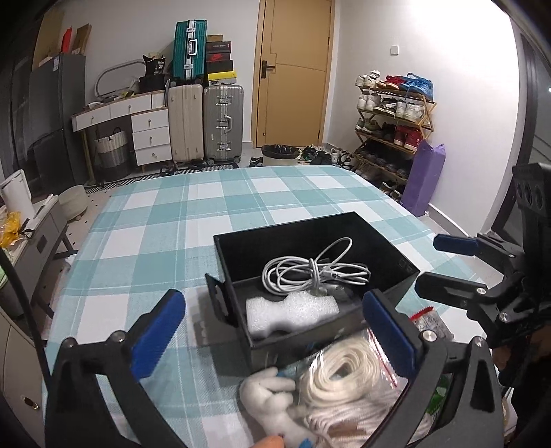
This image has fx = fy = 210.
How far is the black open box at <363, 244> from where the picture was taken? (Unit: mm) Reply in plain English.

About 245 mm from the camera.

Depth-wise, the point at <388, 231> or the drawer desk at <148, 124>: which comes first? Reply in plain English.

The point at <388, 231> is nearer.

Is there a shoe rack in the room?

Yes, a rack of shoes stands against the wall.

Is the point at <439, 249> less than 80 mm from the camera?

nope

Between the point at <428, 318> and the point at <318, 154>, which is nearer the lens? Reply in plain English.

It looks like the point at <428, 318> is nearer.

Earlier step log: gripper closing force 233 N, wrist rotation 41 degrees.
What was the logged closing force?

233 N

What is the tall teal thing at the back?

It is an upright suitcase.

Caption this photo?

Black robot grippers with blue pads reach over a table holding an open black bin and bundled cables.

